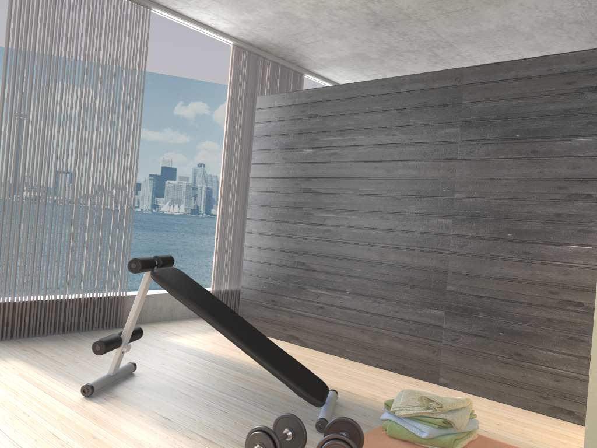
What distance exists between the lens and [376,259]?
383cm

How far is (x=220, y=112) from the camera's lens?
33.9 metres

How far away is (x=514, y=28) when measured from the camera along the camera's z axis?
14.1 feet

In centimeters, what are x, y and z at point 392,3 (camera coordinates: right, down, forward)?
(73, -171, 401)

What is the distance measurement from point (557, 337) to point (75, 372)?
9.37 ft

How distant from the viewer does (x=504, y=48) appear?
4.75 m

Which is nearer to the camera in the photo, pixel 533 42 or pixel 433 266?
pixel 433 266

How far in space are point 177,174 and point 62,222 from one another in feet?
98.2

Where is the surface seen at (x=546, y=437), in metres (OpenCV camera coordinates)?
(1.29, 1.11, 2.69)

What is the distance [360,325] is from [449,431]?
1.52m

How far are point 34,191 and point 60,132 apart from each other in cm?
3011

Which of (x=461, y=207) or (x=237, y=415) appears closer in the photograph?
(x=237, y=415)

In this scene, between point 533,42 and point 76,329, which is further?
point 533,42

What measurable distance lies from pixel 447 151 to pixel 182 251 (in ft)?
102

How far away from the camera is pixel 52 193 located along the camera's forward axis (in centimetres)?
387

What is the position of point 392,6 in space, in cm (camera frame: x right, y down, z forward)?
(74, -171, 407)

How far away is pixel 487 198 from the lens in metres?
3.33

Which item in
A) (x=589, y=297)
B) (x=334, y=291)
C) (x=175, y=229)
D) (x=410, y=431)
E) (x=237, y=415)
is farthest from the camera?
(x=175, y=229)

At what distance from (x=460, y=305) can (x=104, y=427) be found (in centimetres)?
224

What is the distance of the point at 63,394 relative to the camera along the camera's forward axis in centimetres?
273

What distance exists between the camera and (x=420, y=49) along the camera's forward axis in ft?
16.2

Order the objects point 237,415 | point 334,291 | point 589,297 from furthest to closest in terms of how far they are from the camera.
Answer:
point 334,291, point 589,297, point 237,415

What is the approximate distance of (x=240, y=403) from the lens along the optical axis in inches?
110
